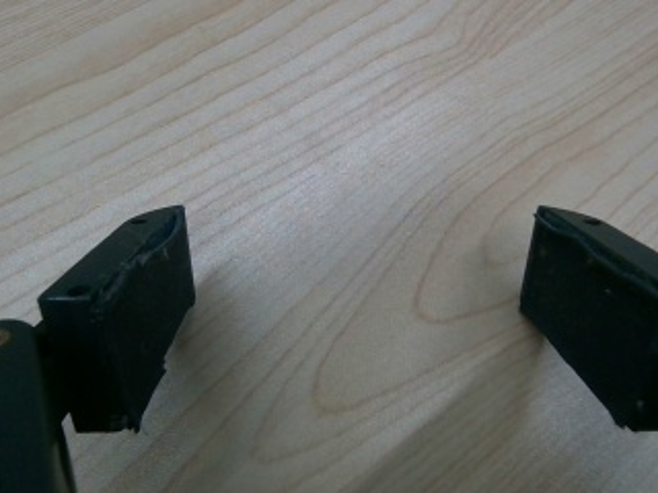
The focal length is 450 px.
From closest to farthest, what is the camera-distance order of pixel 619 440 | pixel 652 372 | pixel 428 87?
pixel 652 372 → pixel 619 440 → pixel 428 87

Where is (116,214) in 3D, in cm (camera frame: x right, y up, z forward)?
(-5.7, 0.9, 11.9)

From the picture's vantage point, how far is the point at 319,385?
0.336ft

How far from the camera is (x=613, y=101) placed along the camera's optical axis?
127 mm

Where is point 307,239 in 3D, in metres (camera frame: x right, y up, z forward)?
(-0.006, 0.002, 0.116)

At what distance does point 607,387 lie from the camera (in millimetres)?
72

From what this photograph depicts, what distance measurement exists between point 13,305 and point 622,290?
13.1 centimetres

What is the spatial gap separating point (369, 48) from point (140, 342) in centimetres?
10.9

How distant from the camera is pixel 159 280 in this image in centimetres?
7.9

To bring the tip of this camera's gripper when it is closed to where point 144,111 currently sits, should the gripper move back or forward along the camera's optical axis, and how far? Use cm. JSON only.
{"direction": "forward", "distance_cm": 2.2}

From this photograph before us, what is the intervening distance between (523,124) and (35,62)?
0.489 ft

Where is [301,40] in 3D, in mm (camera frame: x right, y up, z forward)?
(-9, 64, 139)

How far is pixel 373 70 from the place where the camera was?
133 mm

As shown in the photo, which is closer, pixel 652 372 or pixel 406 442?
pixel 652 372

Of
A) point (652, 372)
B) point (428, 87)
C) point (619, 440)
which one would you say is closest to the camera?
point (652, 372)

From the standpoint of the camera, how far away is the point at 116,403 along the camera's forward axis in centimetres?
6.7

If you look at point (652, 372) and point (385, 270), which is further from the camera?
point (385, 270)

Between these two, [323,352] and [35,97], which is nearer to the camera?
[323,352]

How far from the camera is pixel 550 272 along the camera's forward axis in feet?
0.274

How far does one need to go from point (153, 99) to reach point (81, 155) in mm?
26

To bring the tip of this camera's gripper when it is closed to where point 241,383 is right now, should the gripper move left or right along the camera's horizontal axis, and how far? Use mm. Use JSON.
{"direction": "left", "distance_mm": 24}

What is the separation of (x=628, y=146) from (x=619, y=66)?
0.100ft

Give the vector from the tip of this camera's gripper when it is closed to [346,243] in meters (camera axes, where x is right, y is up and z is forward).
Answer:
(0.000, -0.004, 0.007)

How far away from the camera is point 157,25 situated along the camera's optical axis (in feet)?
0.472

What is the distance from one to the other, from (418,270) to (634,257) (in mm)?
50

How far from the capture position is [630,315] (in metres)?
0.066

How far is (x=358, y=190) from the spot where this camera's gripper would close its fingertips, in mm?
17
